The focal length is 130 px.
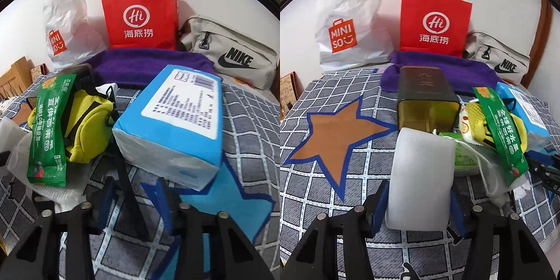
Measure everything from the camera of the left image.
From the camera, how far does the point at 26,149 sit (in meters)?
0.103

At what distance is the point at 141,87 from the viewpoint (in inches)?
9.40

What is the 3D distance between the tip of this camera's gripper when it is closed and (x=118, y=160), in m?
0.030

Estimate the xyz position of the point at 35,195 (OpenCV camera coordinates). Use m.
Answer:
(-0.111, 0.057, 0.099)

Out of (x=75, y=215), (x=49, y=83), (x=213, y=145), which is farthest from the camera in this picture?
(x=49, y=83)

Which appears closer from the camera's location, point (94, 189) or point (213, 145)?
point (213, 145)

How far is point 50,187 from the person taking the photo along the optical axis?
0.342 feet

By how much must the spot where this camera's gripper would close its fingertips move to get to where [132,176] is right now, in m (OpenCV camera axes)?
(-0.004, -0.005, 0.005)

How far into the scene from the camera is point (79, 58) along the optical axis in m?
0.373

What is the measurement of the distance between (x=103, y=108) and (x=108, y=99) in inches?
0.92

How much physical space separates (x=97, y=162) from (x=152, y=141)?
0.265ft

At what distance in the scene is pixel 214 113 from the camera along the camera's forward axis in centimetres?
10.6

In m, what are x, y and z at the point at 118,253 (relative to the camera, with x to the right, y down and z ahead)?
(-0.018, 0.100, 0.085)

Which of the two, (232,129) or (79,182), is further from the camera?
(232,129)

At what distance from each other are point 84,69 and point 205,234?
0.982 feet

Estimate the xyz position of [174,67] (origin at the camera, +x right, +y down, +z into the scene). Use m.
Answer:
(0.052, -0.109, 0.173)

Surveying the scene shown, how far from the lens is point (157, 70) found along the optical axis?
0.298m

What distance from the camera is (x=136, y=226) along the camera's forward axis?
9.9 cm

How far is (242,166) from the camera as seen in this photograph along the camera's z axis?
0.127 m

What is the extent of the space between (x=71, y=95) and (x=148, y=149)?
0.095 metres

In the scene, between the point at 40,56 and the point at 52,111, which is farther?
the point at 40,56

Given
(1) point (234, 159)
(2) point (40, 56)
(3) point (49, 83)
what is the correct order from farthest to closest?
(2) point (40, 56) → (1) point (234, 159) → (3) point (49, 83)

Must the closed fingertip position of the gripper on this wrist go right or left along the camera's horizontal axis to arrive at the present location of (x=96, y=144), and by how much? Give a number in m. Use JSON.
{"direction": "left", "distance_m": 0.036}

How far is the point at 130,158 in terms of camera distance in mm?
128

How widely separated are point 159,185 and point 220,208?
7.3 cm

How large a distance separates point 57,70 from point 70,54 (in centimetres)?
9.6

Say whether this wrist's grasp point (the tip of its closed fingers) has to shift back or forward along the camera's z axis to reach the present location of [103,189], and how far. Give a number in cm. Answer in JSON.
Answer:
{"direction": "back", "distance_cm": 3.5}
